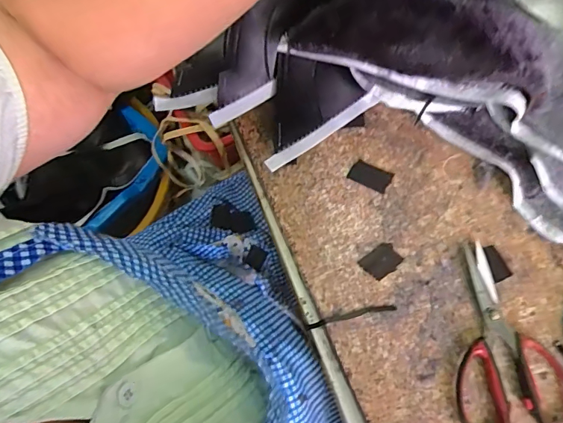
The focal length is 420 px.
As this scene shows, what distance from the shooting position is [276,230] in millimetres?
486

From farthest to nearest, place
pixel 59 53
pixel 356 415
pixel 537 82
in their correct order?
pixel 356 415, pixel 537 82, pixel 59 53

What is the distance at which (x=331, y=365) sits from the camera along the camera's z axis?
44.1 cm

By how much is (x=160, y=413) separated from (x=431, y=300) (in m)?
0.297

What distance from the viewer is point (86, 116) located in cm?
30.1

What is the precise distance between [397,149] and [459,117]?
7.3 cm

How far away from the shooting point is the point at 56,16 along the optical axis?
0.819 feet

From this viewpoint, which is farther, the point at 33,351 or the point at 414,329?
the point at 414,329

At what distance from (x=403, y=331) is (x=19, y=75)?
0.385 meters

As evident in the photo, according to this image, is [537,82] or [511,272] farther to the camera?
[511,272]

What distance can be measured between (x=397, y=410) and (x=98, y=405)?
0.946 feet

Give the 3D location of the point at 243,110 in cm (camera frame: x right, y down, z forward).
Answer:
(-4.4, -11.6, 48.4)

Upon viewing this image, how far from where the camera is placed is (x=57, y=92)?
0.882 feet

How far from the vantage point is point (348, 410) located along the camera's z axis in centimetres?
42.8

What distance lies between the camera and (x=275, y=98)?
1.618 ft

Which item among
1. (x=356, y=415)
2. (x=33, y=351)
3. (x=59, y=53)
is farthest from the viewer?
(x=356, y=415)

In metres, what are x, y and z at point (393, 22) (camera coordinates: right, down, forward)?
(0.111, -0.186, 0.416)

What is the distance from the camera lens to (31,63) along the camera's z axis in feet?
0.845

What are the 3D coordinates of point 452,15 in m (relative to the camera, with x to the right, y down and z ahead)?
(0.168, -0.193, 0.415)

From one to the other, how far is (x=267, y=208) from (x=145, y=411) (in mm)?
289

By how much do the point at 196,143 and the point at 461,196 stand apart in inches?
18.97

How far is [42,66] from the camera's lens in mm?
260

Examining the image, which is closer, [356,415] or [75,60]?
[75,60]
